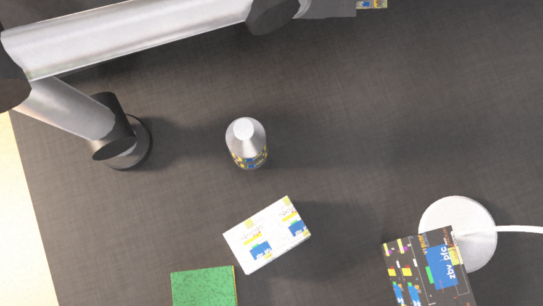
**What is the depth value of the sponge at (204, 288)? Roughly is fine.**
956 millimetres

**Are the camera and pixel (225, 190) more than 600 millimetres apart? Reply YES or NO.**
YES

**ok so the bottle at (247, 143) and pixel (494, 81), which one is further away from the camera in this shot**
Pixel (494, 81)

**What's the distance to pixel (465, 85) from the camera position? Roughly is fine.**
1052 millimetres

